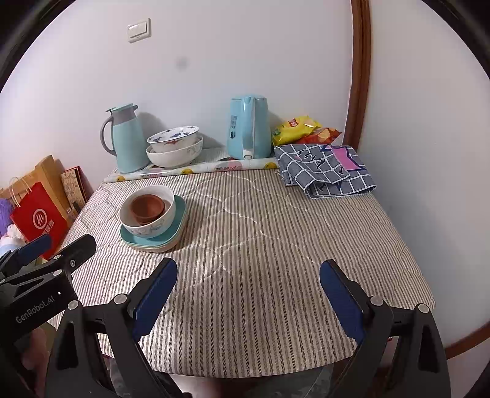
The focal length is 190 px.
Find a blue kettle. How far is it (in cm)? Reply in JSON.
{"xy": [249, 132], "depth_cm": 46.3}
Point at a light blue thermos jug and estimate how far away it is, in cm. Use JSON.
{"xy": [130, 144], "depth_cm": 51.0}
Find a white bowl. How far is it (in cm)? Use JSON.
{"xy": [152, 230], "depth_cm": 30.2}
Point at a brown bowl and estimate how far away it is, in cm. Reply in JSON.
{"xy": [145, 208], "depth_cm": 34.2}
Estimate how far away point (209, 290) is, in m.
0.28
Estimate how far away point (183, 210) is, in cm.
36.5
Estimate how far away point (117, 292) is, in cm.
25.9
